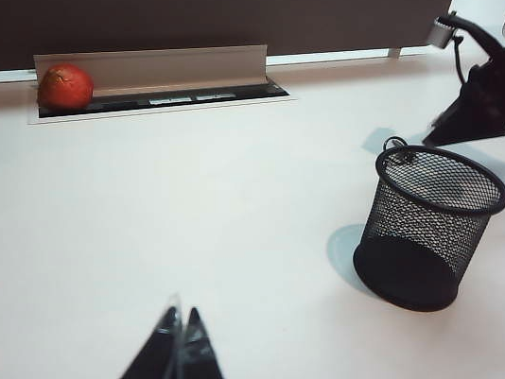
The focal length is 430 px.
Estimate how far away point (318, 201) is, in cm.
44.1
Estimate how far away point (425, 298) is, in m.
0.319
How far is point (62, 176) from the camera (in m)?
0.456
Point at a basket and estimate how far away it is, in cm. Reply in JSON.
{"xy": [431, 214], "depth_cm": 28.4}
